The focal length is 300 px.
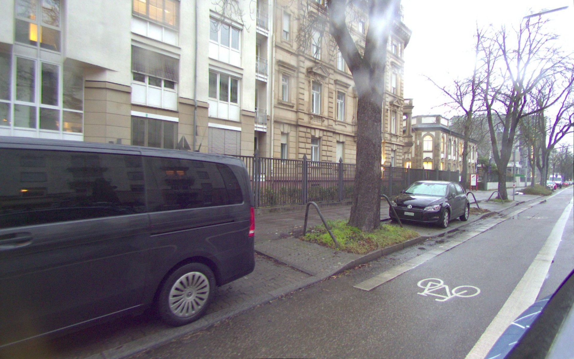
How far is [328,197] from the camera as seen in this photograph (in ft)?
44.3

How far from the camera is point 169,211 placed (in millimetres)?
2979

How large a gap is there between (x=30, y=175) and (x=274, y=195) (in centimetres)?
1104

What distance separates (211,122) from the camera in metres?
15.6

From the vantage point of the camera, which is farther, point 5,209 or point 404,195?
point 404,195

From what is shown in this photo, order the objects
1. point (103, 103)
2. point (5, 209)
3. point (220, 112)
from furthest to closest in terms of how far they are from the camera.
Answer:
1. point (220, 112)
2. point (103, 103)
3. point (5, 209)

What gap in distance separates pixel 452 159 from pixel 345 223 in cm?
4249

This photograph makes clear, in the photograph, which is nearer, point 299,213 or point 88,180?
point 88,180

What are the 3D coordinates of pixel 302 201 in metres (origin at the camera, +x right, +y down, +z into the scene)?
(0.77, 1.00, 11.92)

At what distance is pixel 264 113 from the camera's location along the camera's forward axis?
18.3m

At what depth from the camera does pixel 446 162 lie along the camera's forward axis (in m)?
41.8

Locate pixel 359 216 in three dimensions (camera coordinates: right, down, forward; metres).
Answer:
(1.86, 0.94, 7.22)

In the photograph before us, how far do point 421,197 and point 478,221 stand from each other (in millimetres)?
3394

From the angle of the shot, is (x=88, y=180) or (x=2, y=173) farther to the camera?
(x=88, y=180)

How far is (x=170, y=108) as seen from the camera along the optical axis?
46.8 feet

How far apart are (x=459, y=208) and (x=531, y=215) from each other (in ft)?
15.3

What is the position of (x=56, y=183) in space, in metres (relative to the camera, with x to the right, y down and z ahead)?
(-1.81, 0.05, 2.37)

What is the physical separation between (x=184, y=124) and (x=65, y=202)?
12.8 m

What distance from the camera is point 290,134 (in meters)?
19.8

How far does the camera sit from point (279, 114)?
19204 millimetres

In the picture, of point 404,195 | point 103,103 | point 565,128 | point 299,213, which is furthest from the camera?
point 565,128

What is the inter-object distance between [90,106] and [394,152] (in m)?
26.7

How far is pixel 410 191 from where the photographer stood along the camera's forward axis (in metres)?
10.6
